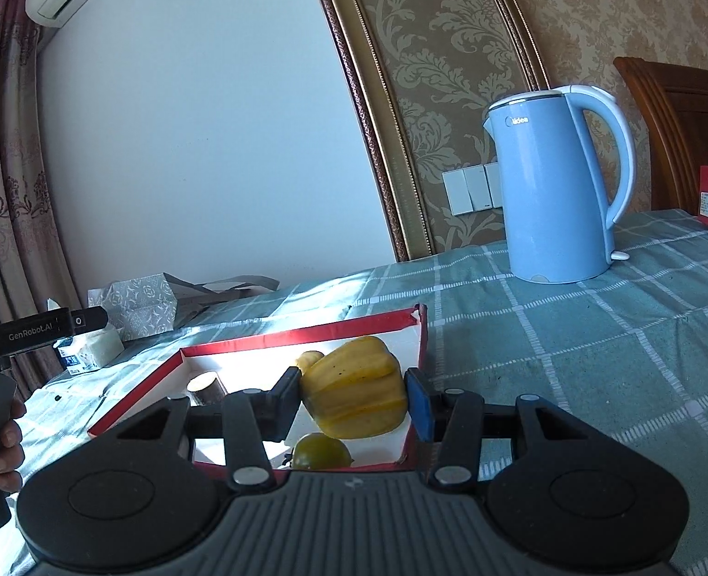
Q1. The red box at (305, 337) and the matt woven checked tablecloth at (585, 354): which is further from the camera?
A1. the red box

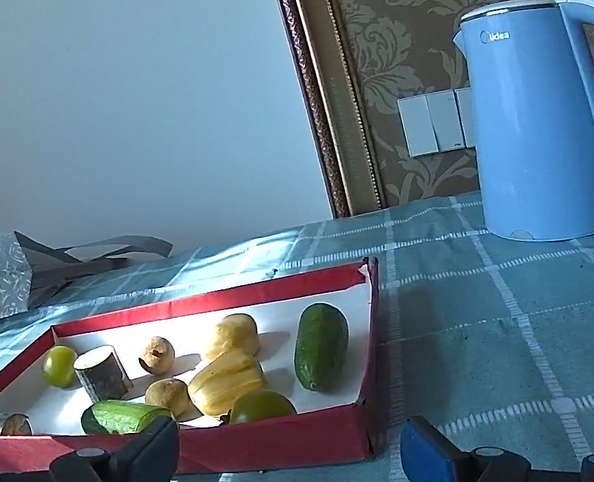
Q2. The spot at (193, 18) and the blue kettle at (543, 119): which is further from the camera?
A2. the spot at (193, 18)

